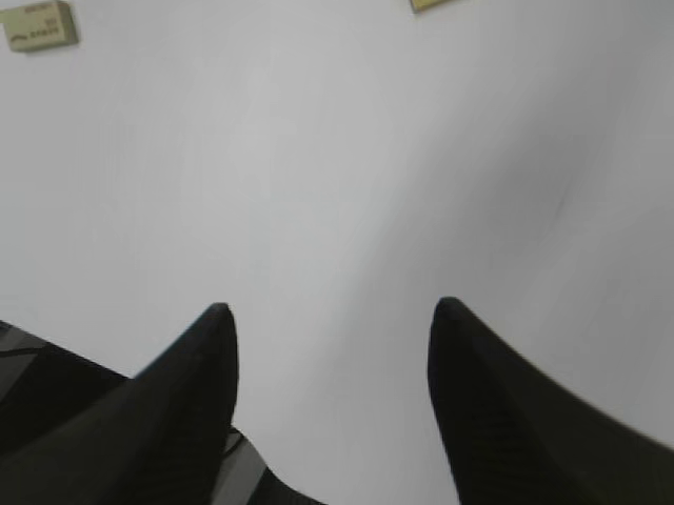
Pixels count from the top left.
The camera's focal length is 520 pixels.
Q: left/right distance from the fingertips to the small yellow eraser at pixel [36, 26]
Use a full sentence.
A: The side offset from the fingertips to the small yellow eraser at pixel [36, 26] works out to 14.9 cm to the left.
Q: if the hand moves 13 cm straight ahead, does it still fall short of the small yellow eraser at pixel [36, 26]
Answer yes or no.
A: Yes.
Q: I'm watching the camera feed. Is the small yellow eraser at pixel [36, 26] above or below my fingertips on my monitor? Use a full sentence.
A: The small yellow eraser at pixel [36, 26] appears above the fingertips in the image.
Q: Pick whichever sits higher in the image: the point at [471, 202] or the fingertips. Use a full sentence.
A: The point at [471, 202] is higher in the image.
